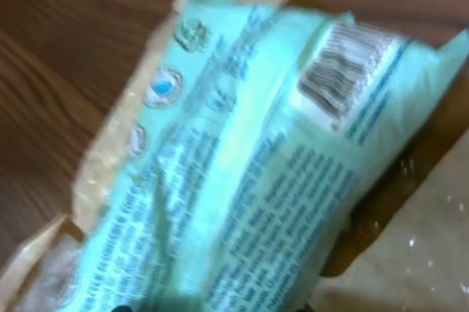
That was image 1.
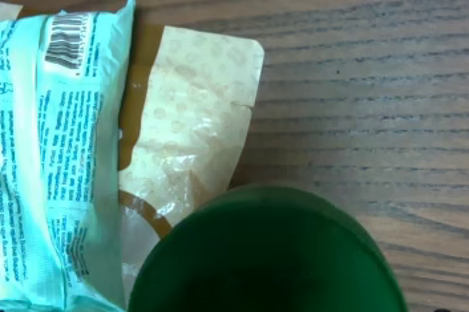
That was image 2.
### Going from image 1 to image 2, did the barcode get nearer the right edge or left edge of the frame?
left edge

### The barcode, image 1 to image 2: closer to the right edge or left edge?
left edge

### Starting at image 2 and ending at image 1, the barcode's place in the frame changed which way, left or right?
right

